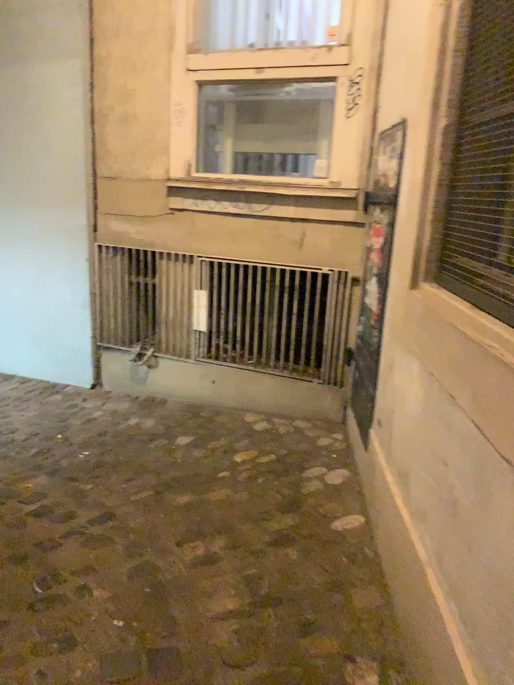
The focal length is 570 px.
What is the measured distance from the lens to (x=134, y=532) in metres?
2.05

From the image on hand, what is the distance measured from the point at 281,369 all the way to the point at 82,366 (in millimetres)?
1330

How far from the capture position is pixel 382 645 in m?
1.56

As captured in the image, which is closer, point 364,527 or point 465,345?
point 465,345

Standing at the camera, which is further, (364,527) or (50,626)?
(364,527)

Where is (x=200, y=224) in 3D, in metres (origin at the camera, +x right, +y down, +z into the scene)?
(-0.29, -0.59, 3.01)

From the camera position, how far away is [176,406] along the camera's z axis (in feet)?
10.5

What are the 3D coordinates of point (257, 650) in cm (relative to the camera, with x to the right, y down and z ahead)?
(0, 86, 154)

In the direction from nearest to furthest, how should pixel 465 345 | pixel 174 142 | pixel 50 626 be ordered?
1. pixel 465 345
2. pixel 50 626
3. pixel 174 142

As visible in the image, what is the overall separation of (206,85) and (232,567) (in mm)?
2285

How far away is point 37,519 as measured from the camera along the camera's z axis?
6.95 feet

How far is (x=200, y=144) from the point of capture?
2957mm

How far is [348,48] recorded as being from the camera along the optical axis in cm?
252

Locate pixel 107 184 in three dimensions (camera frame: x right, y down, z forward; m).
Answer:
(-0.85, -0.85, 3.22)

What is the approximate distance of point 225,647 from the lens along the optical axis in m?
1.55

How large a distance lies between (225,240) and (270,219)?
0.29 meters

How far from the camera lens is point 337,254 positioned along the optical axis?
273cm

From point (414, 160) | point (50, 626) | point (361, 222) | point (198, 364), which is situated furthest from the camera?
point (198, 364)

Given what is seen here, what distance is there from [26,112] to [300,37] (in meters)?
1.68

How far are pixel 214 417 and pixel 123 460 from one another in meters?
0.60

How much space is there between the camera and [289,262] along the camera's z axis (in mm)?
2836

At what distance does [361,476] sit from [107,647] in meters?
1.19

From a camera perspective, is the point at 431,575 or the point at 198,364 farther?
the point at 198,364
